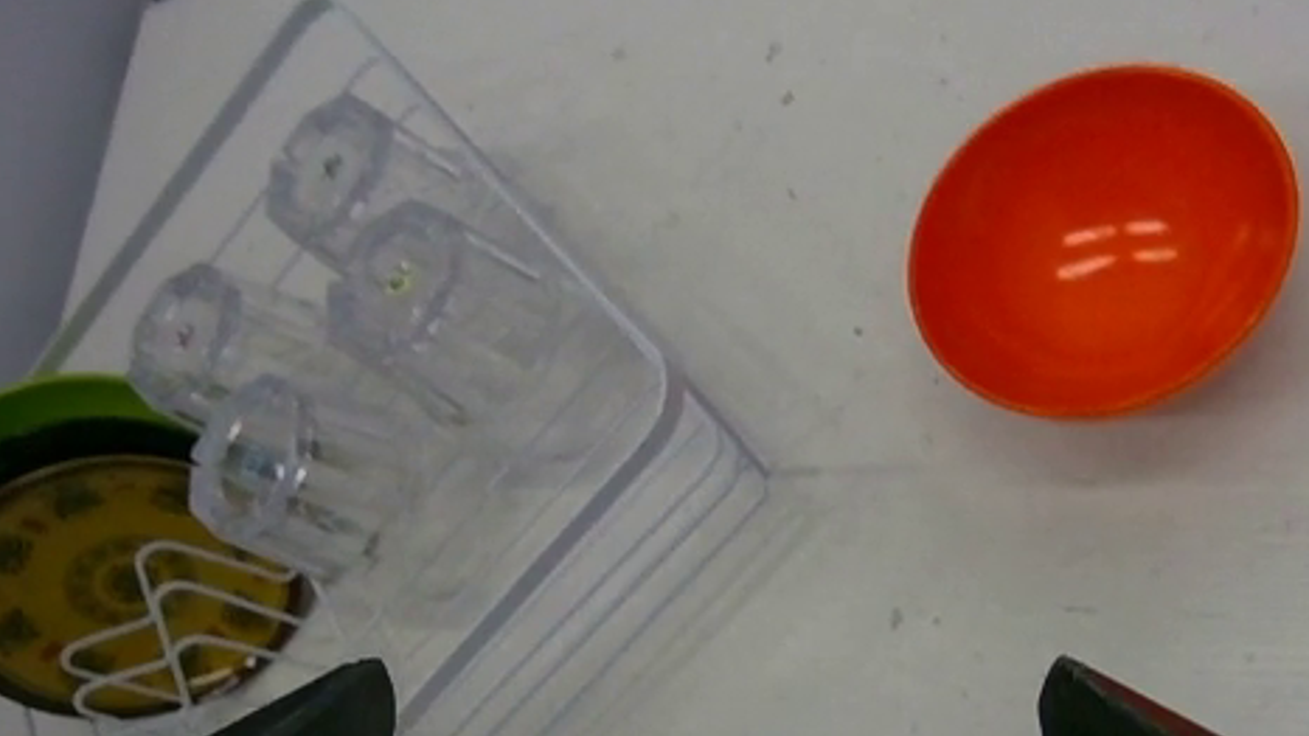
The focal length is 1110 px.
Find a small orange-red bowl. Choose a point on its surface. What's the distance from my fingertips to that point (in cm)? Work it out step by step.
Where the fingertips would meet: at (708, 656), depth ≈ 14.9 cm
Small orange-red bowl: at (1105, 237), depth ≈ 35.5 cm
Ahead = object depth − fingertip depth = 35.5 − 14.9 = 20.6 cm
Right of the fingertips ≈ 12.6 cm
Down from the fingertips ≈ -11.0 cm
Total distance = √(ahead² + right² + down²) = √(20.6² + 12.6² + (-11.0)²) = 26.5 cm
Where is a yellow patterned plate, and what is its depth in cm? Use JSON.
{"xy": [32, 574], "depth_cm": 48.5}
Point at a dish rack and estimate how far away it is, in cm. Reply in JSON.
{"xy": [613, 563], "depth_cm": 45.8}
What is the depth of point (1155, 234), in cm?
34.8
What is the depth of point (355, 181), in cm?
43.5
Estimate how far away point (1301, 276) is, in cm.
34.4
